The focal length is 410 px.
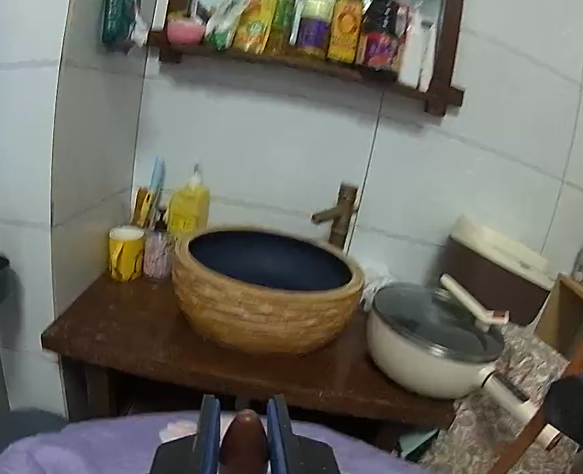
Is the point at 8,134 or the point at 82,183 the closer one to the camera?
the point at 8,134

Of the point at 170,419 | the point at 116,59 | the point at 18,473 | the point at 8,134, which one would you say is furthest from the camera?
the point at 116,59

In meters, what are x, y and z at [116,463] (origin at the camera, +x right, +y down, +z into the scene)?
(-0.208, 0.270, 0.407)

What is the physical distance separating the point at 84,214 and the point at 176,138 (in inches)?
13.07

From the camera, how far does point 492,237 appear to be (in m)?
0.862

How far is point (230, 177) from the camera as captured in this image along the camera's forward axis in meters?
1.030

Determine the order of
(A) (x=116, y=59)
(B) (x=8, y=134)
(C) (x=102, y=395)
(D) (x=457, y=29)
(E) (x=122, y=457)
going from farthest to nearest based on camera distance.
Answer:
(D) (x=457, y=29), (A) (x=116, y=59), (C) (x=102, y=395), (B) (x=8, y=134), (E) (x=122, y=457)

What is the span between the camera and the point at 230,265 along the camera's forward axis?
91.9 centimetres

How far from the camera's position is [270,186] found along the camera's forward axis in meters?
1.036

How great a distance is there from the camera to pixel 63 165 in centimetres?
65.3

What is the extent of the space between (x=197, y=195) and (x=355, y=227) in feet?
1.343

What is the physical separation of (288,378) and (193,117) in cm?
67.3

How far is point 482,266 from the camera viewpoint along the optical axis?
851mm

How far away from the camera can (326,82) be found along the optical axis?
37.88 inches

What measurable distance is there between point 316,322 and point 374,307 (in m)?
0.133

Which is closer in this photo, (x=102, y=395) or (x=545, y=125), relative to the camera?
(x=102, y=395)

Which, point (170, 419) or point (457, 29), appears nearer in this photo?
point (170, 419)

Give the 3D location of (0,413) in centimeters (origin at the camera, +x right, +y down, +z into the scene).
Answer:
(-67.6, 39.3, 71.2)

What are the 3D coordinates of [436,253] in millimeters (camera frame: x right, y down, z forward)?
(399, 34, 1084)

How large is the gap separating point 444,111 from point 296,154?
38.8cm

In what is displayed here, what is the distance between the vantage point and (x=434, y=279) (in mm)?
1104

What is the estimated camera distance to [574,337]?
1.131 metres

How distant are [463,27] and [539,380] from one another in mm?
850
